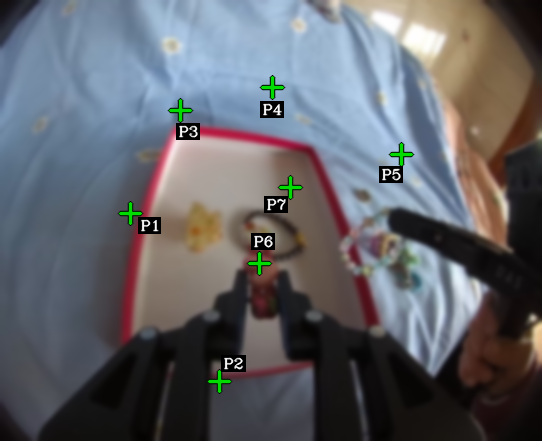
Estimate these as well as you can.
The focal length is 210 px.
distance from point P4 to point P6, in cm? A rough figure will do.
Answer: About 44 centimeters apart.
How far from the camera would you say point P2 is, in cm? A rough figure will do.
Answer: Maybe 13 centimeters.
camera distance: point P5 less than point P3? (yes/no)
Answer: No.
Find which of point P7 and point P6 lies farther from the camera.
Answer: Point P7 lies farther out.
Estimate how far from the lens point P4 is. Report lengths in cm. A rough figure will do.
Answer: It's roughly 40 centimeters from the lens.
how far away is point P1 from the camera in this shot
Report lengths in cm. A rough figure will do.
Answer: About 18 centimeters from the camera.
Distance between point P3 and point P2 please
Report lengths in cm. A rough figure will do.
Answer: Best guess: 41 centimeters.
